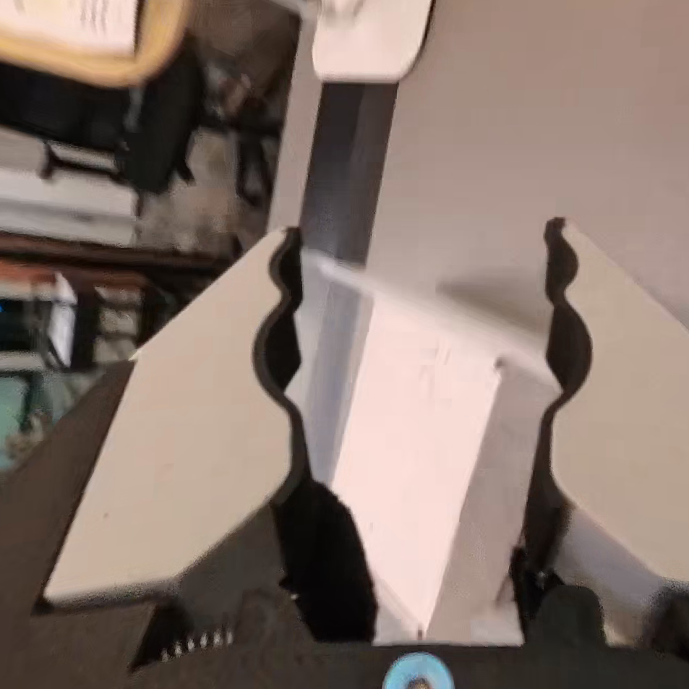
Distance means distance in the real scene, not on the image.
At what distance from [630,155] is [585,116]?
1.47 inches

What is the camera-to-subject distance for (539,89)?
0.31 meters

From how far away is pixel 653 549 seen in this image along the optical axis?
0.205 ft

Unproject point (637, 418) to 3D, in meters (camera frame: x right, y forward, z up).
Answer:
(0.041, 0.077, -0.010)

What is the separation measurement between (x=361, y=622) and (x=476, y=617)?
0.08 m

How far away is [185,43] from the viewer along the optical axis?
59.66 inches

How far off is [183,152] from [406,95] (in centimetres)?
153.2

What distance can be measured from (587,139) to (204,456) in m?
0.28

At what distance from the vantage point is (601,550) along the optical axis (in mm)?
65

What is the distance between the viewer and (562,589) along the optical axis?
6.1 centimetres

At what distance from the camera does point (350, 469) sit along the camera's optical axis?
0.36m

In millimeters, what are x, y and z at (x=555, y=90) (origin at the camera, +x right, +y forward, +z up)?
(119, 297, 142)

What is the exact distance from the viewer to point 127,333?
9.642ft

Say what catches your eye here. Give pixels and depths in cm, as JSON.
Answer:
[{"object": "white mailer box", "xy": [421, 436], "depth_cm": 31.1}]

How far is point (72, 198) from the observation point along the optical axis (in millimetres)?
3639
